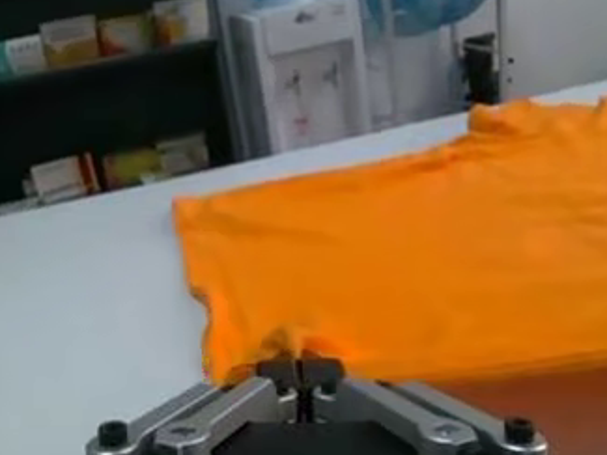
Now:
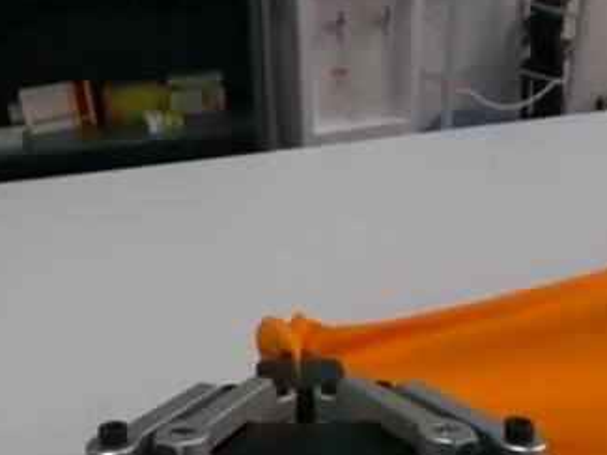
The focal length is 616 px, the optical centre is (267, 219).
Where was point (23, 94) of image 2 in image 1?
[34, 170]
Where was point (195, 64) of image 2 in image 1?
[177, 130]
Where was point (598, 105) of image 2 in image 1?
hidden
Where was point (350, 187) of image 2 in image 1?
[276, 178]
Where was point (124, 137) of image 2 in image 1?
hidden
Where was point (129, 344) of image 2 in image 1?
[143, 263]
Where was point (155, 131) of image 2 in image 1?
hidden
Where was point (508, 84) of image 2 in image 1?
hidden
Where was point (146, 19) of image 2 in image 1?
[134, 96]
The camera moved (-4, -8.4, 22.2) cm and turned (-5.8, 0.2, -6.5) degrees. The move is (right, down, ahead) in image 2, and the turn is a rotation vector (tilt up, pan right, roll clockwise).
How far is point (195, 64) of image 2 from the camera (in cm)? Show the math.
Match in image 1: (177, 130)
Lens distortion: small
Corrected for the turn = (177, 130) rotated by (5.8, -0.2, 6.5) degrees = (187, 55)
Shift in y = 55 - 64 = -9 px, too small to triangulate
Depth ≈ 168.6 cm
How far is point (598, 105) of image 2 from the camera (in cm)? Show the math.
Match in image 1: hidden, so can't triangulate
Depth ≈ 203.8 cm
